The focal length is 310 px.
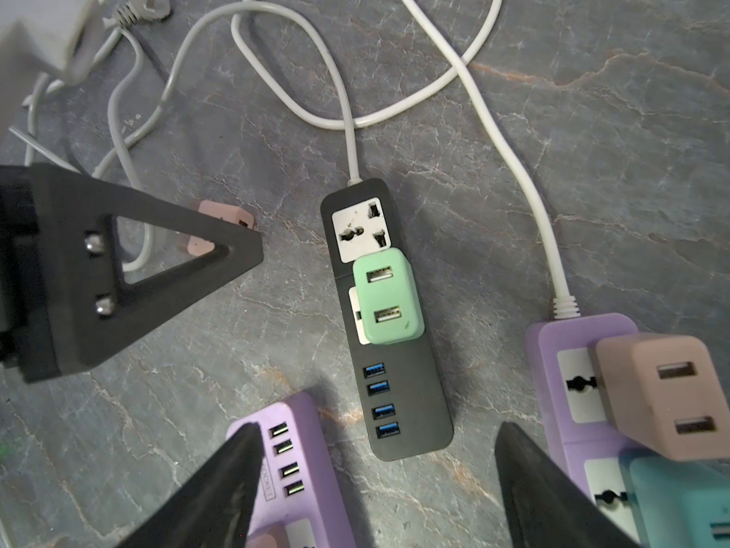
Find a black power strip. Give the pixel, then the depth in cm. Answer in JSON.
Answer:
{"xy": [404, 404], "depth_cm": 18.2}

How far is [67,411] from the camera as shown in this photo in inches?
11.18

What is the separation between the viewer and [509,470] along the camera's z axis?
3.48 inches

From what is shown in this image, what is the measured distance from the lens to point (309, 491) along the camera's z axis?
0.188 m

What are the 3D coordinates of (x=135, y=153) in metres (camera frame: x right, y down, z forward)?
(-0.226, -0.112, 0.316)

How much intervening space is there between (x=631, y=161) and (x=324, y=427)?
0.870ft

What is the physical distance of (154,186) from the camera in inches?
11.90

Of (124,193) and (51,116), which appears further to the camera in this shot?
(51,116)

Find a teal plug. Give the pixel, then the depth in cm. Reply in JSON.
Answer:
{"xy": [700, 506], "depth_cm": 10.8}

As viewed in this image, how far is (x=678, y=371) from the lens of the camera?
0.386 ft

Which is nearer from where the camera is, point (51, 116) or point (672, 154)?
point (672, 154)

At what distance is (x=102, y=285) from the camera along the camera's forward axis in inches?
4.71

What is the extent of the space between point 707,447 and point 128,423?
13.90 inches

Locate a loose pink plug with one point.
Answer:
[225,212]

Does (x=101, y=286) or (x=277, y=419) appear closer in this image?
(x=101, y=286)

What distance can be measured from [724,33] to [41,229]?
383 millimetres

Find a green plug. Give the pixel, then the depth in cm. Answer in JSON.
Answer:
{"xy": [388, 298], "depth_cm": 14.8}

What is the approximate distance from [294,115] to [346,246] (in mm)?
140

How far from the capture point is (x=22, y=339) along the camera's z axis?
0.107m

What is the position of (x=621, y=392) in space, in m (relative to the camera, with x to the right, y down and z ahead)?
(0.111, 0.048, 0.134)

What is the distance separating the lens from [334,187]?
0.252 meters
